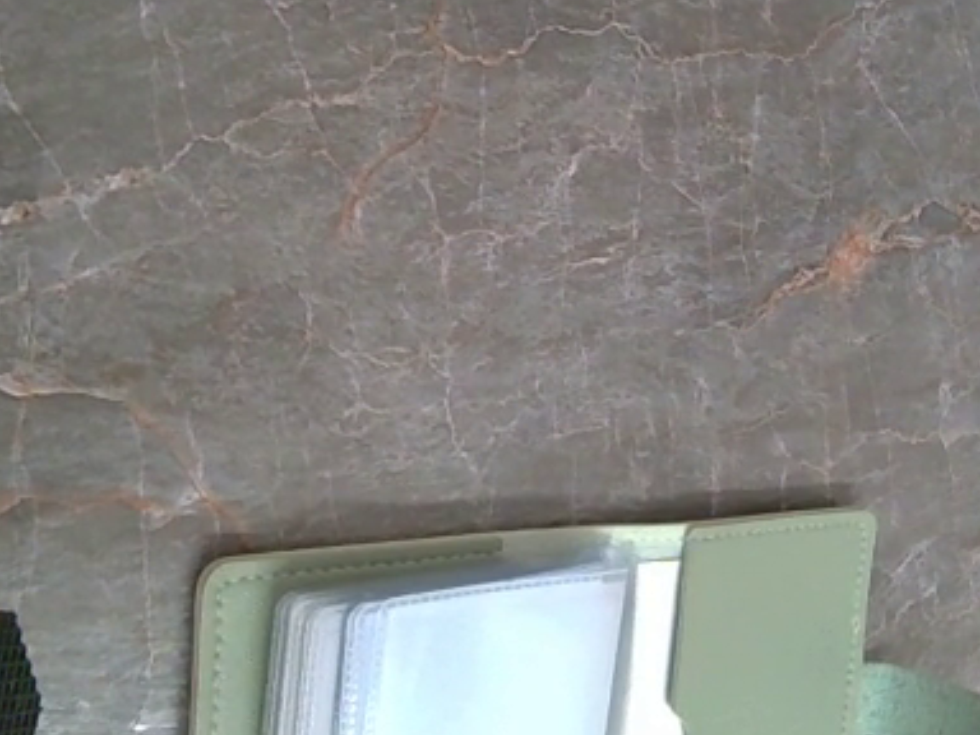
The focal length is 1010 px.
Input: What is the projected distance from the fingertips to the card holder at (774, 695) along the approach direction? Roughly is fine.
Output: ~10cm
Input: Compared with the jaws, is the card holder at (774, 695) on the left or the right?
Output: Right
